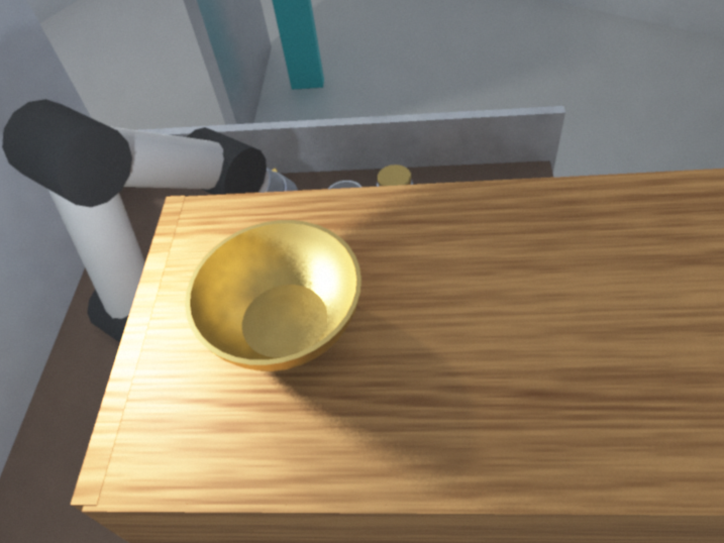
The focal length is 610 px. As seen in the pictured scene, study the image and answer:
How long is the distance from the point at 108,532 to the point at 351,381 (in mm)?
660

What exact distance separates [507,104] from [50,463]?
217.4 cm

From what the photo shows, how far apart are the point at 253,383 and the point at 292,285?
0.240ft

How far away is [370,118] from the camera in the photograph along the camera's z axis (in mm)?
1157

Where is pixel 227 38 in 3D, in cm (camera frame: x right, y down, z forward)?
(-50.7, -87.9, 227.5)

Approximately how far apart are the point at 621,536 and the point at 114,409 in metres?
0.303

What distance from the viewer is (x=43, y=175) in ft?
1.962

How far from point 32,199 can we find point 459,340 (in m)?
0.886

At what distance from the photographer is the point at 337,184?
3.508ft

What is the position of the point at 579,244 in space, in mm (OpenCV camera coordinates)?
(147, -18, 414)

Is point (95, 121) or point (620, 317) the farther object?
point (95, 121)

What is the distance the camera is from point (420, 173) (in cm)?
121.9

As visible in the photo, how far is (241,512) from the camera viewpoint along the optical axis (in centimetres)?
32.6

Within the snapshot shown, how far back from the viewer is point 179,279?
1.409ft

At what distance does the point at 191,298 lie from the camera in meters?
0.367

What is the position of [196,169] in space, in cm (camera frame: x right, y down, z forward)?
(-21.4, -13.3, 78.0)

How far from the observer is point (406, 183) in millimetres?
1008

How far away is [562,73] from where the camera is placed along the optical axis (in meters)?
2.617

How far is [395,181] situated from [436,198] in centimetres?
56.6
